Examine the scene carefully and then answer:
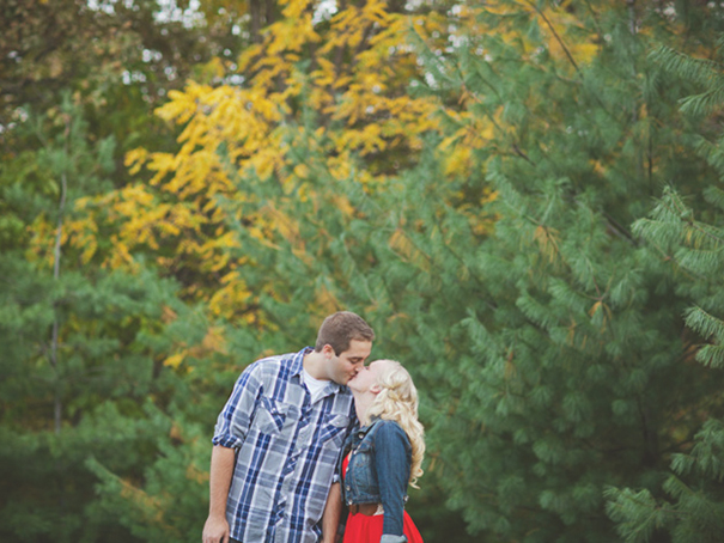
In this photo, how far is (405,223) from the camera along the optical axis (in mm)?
10155

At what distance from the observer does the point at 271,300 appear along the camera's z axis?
1250 centimetres

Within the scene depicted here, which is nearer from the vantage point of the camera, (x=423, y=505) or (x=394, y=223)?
(x=394, y=223)

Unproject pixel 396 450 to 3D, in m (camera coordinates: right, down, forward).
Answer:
(0.13, 0.65, 5.37)

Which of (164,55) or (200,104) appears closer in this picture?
(200,104)

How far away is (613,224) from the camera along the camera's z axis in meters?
9.91

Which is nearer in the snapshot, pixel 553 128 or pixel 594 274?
pixel 594 274

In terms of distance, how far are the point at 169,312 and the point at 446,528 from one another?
12.5ft

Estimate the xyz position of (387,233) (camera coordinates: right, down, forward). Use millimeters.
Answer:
(172, -258, 10085)

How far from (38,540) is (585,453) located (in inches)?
362

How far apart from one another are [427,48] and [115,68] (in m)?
11.9

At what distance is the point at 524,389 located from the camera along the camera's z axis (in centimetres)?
865

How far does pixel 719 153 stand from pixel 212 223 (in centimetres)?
1672

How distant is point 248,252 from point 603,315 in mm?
5973

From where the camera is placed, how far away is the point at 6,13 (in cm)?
1908

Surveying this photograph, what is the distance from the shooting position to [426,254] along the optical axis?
31.7 ft

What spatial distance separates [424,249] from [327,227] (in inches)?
109

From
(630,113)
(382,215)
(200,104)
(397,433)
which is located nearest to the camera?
(397,433)

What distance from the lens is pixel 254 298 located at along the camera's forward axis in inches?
746

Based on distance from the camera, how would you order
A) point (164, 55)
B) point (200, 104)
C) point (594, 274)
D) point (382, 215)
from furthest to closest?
point (164, 55) → point (200, 104) → point (382, 215) → point (594, 274)

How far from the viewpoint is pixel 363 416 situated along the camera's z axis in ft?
19.0

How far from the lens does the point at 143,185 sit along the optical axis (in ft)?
70.8

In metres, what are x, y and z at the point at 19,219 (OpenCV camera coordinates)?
(-4.17, -0.63, 18.00)
